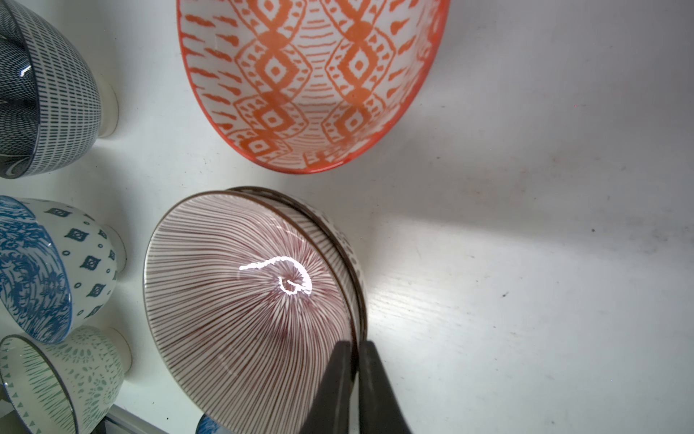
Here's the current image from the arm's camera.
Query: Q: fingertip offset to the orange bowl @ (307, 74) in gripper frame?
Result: 0.025 metres left; 0.093 metres up; 0.099 metres forward
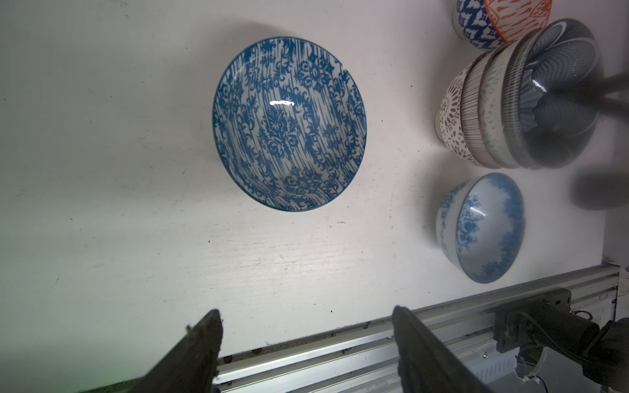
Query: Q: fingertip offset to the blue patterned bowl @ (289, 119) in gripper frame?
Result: 0.020 metres left; 0.053 metres up; 0.152 metres forward
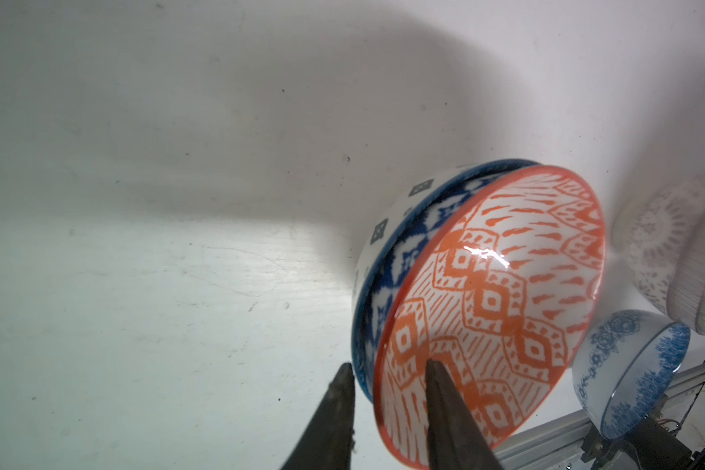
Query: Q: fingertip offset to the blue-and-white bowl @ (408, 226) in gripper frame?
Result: 0.004 metres right; 0.045 metres up; 0.015 metres forward
